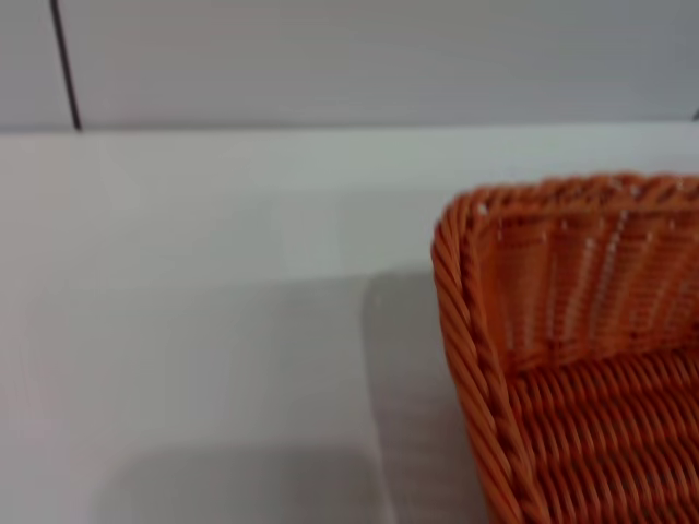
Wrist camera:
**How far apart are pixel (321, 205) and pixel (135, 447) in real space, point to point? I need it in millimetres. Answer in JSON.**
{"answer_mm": 180}

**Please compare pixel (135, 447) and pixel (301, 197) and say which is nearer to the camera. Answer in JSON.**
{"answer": "pixel (135, 447)"}

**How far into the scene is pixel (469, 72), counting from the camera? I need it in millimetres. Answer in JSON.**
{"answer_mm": 424}

